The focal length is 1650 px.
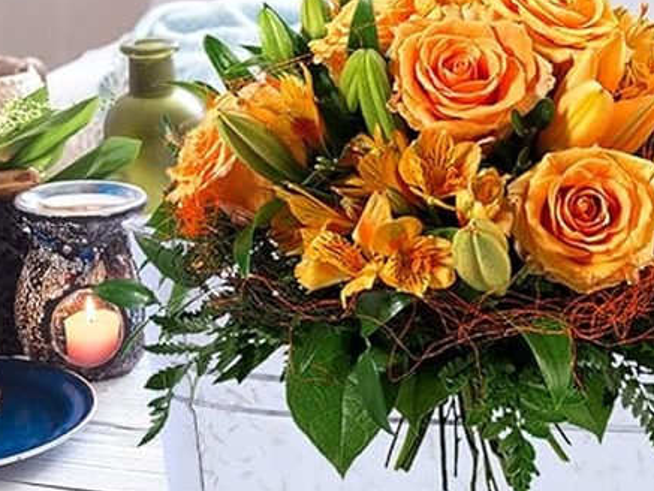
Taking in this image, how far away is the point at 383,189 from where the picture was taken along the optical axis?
82 centimetres

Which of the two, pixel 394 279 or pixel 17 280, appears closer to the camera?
pixel 394 279

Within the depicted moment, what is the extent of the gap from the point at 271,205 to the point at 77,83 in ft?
5.37

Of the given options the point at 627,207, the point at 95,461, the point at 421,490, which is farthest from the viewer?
the point at 95,461

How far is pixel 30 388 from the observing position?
118 centimetres

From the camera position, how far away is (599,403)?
85cm

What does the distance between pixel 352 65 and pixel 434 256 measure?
107 mm

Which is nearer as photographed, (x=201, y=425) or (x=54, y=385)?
(x=201, y=425)

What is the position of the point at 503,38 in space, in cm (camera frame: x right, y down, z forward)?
(9, -10, 81)

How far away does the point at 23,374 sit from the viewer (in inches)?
47.0

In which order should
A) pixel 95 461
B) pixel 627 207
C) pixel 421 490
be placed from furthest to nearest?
pixel 95 461 > pixel 421 490 > pixel 627 207

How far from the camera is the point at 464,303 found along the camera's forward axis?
32.0 inches

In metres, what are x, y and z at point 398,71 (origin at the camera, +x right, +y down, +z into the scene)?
(0.04, -0.09, 0.81)

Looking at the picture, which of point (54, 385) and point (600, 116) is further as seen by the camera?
point (54, 385)

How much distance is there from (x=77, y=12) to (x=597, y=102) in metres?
2.79

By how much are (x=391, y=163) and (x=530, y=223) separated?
80 millimetres

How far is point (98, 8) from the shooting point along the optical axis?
11.4ft

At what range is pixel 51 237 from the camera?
1195 mm

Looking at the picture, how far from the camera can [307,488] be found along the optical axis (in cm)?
93

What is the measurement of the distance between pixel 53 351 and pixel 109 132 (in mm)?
239

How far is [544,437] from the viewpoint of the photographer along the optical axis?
2.76 feet

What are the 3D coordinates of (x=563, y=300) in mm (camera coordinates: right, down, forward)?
(117, 27, 816)

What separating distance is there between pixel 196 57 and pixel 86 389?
121 cm
